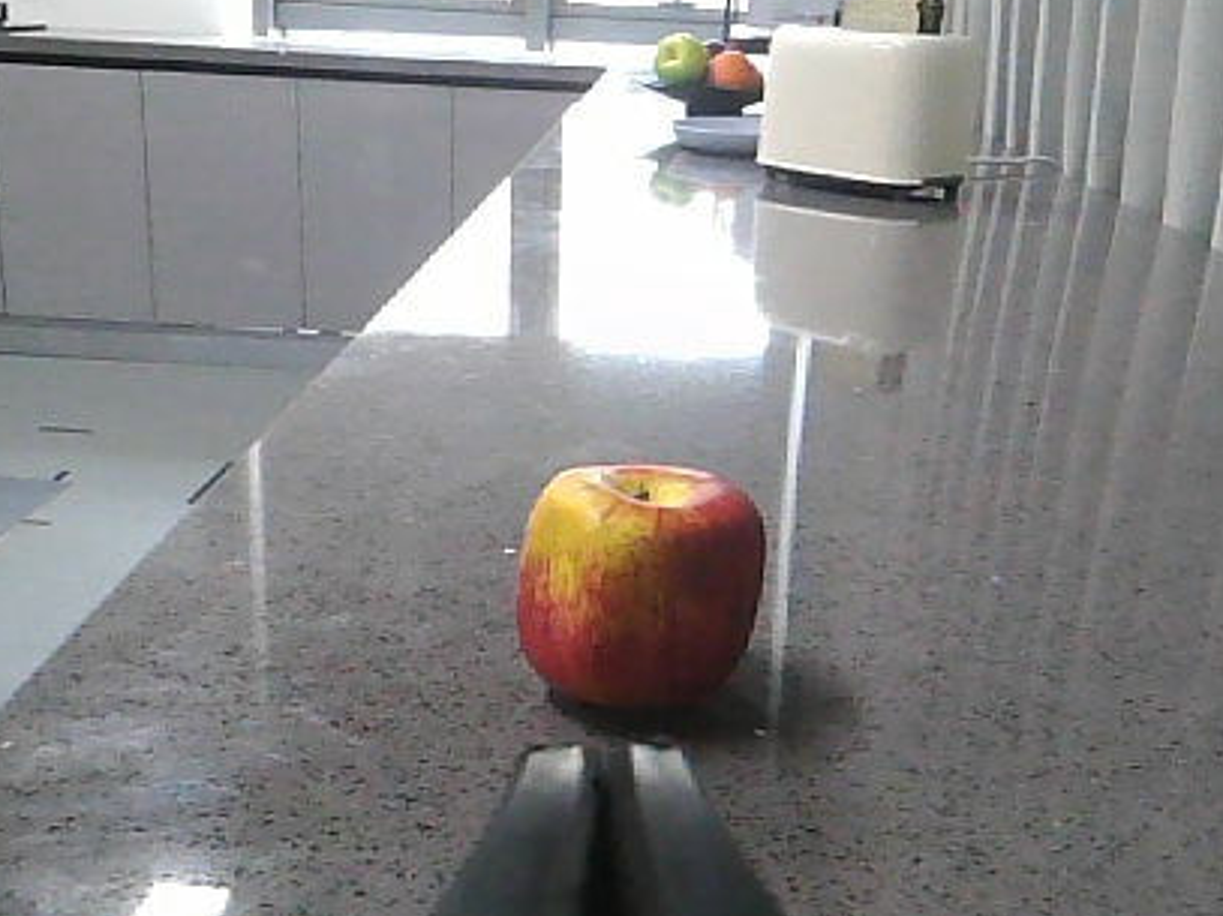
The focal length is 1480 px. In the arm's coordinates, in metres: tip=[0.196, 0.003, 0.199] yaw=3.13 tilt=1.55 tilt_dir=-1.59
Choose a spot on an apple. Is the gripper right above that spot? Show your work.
Apple: at (641, 587)
Spot straight below the gripper: below the picture
Error right in the picture ≈ 0.017 m
Error up in the picture ≈ 0.269 m
Picture right, in the arm's axes = (cos(yaw), sin(yaw)) = (cos(3.13), sin(3.13)) = (-1.000, 0.012)
Picture up, in the arm's axes = (-sin(yaw), cos(yaw)) = (-0.012, -1.000)
Move = error right × picture right + error up × picture up = 0.017 × (-1.000, 0.012) + 0.269 × (-0.012, -1.000) = (-0.020, -0.269) m
Target = tip + move = (0.196, 0.003) + (-0.020, -0.269) = (0.176, -0.266) m
Distance to move = √((-0.020)² + (-0.269)²) = 0.270 m
Lined up (within 0.02 m)? 0.270 ≥ 0.02, so no
